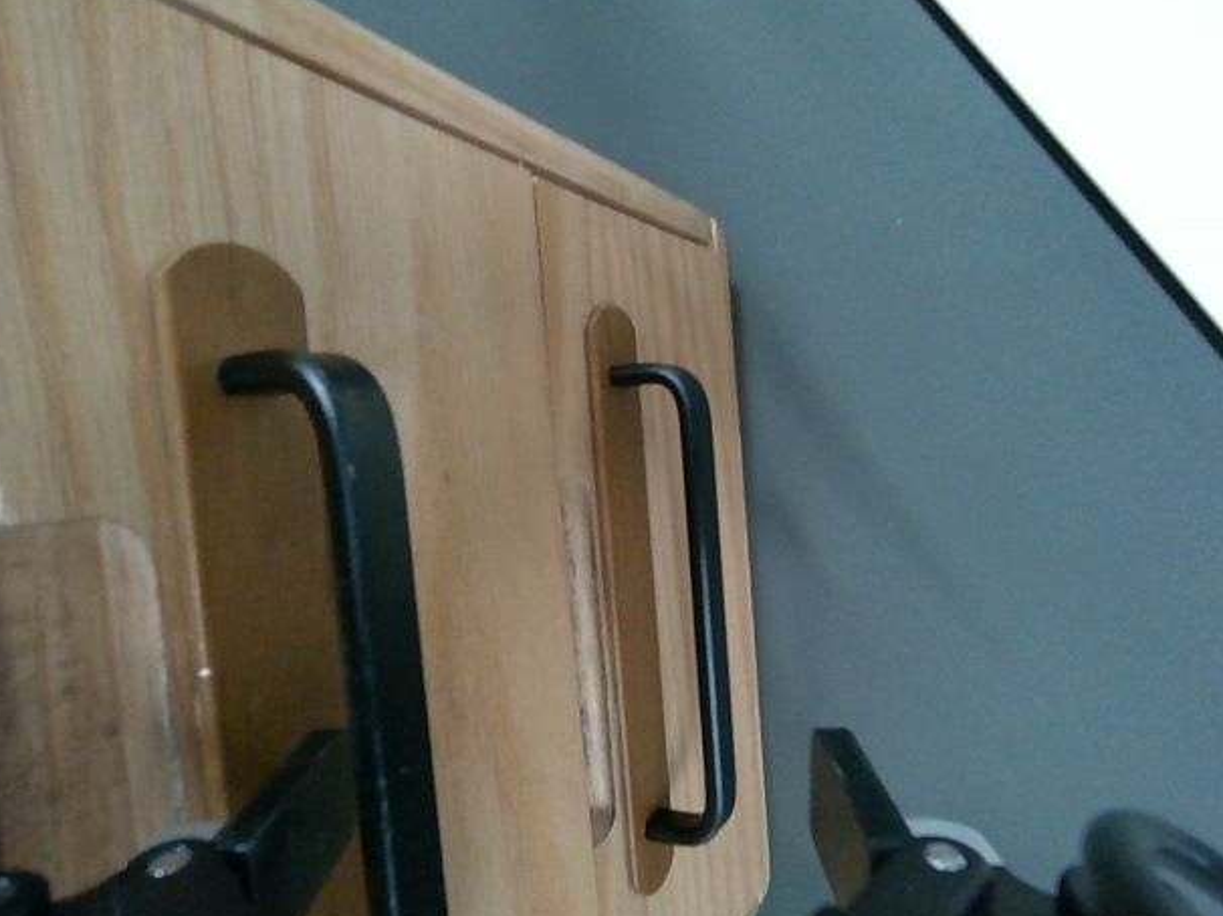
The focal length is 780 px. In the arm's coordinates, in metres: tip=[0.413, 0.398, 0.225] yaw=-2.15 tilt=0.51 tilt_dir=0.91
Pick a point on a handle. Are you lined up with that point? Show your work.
Handle: at (346, 404)
Going straight down, the gripper lands at: (856, 543)
Error right in the image ≈ -0.021 m
Error up in the image ≈ 0.069 m
Image right, in the arm's axes = (cos(yaw), sin(yaw)) = (cos(-2.15), sin(-2.15)) = (-0.547, -0.837)
Image up, in the arm's axes = (-sin(yaw), cos(yaw)) = (0.837, -0.547)
Move = error right × image right + error up × image up = -0.021 × (-0.547, -0.837) + 0.069 × (0.837, -0.547) = (0.069, -0.020) m
New position = tip + move = (0.413, 0.398) + (0.069, -0.020) = (0.482, 0.378) m
Length of the move = √(0.069² + (-0.020)²) = 0.072 m
Lined up (within 0.02 m)? 0.072 ≥ 0.02, so no
